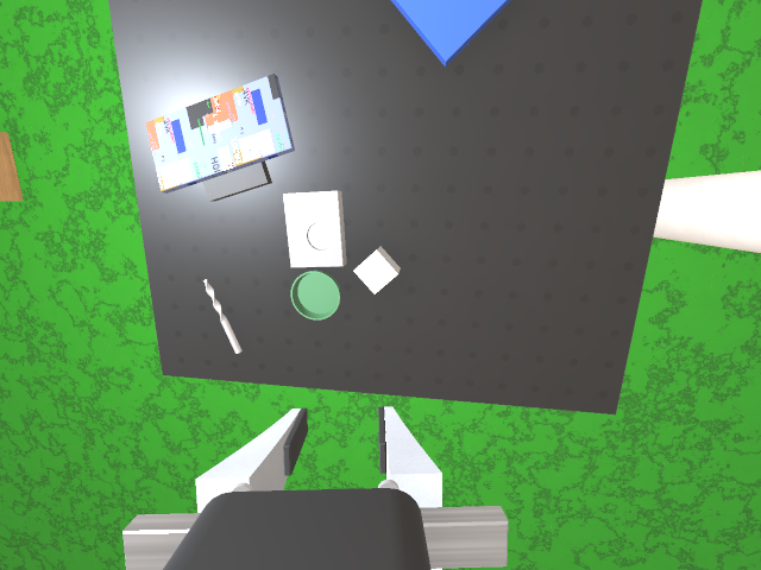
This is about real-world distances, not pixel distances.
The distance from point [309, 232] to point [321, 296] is 7.7 centimetres.
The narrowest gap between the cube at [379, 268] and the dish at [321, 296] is 3.0 centimetres.
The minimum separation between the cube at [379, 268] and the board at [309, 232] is 1.5 centimetres.
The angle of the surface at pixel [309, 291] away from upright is 90 deg.
